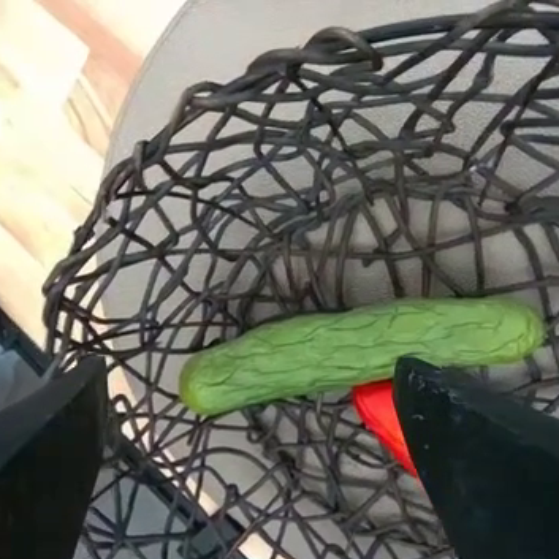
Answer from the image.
Prompt: For a two-finger grasp, how wide is the cucumber? [centimeters] Digits only.
Response: 3.3

Prompt: how long is the thing, the cucumber
[centimeters] Digits only.
Response: 16.0

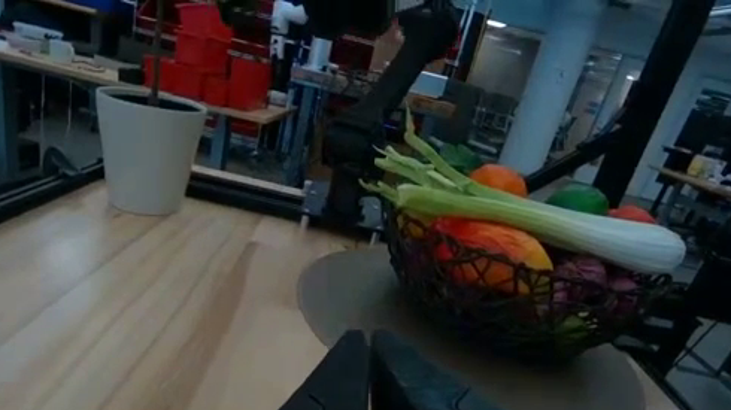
Prompt: For a two-finger grasp, how wide is the white pot? [centimeters] Digits only.
Response: 10.8

